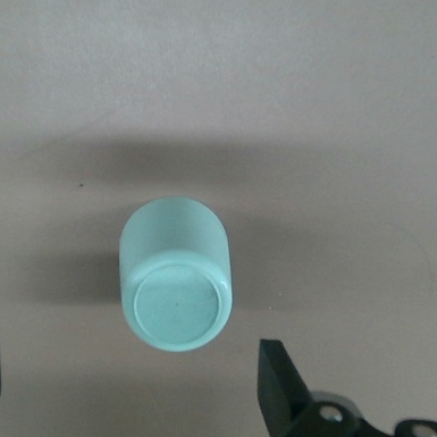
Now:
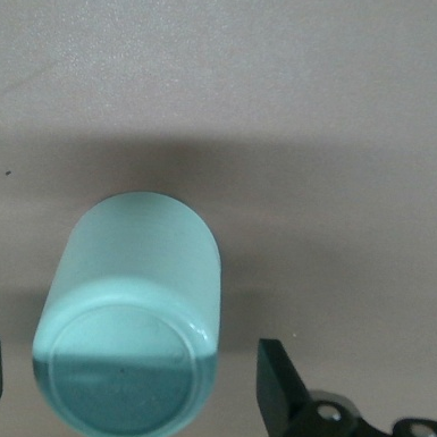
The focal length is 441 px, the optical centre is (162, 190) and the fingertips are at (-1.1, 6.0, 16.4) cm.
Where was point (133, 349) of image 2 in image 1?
[183, 291]
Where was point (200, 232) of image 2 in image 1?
[215, 222]
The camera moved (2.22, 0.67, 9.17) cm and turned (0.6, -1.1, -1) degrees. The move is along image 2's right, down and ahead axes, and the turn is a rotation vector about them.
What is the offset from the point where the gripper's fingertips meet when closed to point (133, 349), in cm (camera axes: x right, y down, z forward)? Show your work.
Match in image 1: (183, 291)
Lens distortion: small
With the camera's turn undone = (183, 291) rotated by (-0.6, 1.1, 1) degrees = (190, 296)
Parallax in x = 190 − 133 = 57 px
Pixels from centre = 190 − 162 = 28 px
Depth = (focal length × move right − pixels from centre × move ahead) / parallax = (441 × 2.22 − 28 × 9.17) / 57 = (979.02 − 256.76) / 57 = 722.26 / 57 = 12.7 cm
Right of the camera = (x − centre x) × depth / focal length = (133 − 162) × 12.7 / 441 = -0.8 cm
Down from the camera = (y − centre y) × depth / focal length = (349 − 190) × 12.7 / 441 = 4.6 cm
Offset = (right, down, depth) − fingertips = (-0.8, 4.6, 12.7) − (-1.1, 6.0, 16.4) = (0.3, -1.4, -3.7) cm
Would the fingertips close on that exact spot? maybe
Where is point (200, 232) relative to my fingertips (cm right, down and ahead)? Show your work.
Match in image 1: (215, 222)
Lens distortion: small
With the camera's turn undone = (215, 222) rotated by (-0.6, 1.1, 1) degrees = (223, 228)
Parallax in x = 223 − 200 = 23 px
Pixels from centre = 223 − 162 = 61 px
Depth = (focal length × move right − pixels from centre × move ahead) / parallax = (441 × 2.22 − 61 × 9.17) / 23 = (979.02 − 559.37) / 23 = 419.65 / 23 = 18.2 cm
Right of the camera = (x − centre x) × depth / focal length = (200 − 162) × 18.2 / 441 = 1.6 cm
Down from the camera = (y − centre y) × depth / focal length = (232 − 190) × 18.2 / 441 = 1.7 cm
Offset = (right, down, depth) − fingertips = (1.6, 1.7, 18.2) − (-1.1, 6.0, 16.4) = (2.7, -4.3, 1.8) cm
Would the fingertips close on that exact spot? no
